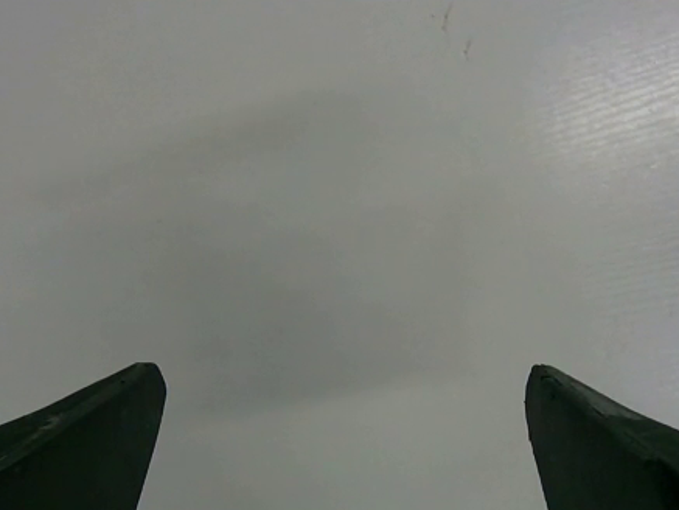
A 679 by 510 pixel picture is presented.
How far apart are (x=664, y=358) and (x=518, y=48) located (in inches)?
6.55

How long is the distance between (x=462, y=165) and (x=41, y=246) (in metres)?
0.241

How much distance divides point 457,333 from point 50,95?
0.250 m

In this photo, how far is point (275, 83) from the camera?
30.9 cm

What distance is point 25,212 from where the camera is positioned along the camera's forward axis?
353 millimetres

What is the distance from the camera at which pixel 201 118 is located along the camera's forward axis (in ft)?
1.051

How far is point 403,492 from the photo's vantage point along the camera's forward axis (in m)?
0.337

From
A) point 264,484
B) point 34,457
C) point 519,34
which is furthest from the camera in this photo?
point 264,484

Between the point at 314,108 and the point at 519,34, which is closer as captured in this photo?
the point at 519,34

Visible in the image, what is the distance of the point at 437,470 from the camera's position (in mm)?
330

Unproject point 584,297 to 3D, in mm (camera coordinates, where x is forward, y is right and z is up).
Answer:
(296, 122, -21)

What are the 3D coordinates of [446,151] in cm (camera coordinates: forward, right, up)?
(29.7, 5.2, 5.0)

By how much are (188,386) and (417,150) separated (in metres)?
0.187

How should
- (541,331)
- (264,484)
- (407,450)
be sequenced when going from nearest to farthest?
1. (541,331)
2. (407,450)
3. (264,484)

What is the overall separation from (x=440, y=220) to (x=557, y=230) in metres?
0.057

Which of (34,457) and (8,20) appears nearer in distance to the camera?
(34,457)

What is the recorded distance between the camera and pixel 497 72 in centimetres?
28.6

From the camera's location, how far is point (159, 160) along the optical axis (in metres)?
0.330

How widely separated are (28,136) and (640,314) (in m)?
0.336

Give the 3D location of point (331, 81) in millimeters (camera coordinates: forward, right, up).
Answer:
(303, -3, 83)

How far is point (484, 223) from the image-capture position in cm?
29.9

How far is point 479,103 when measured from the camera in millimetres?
290
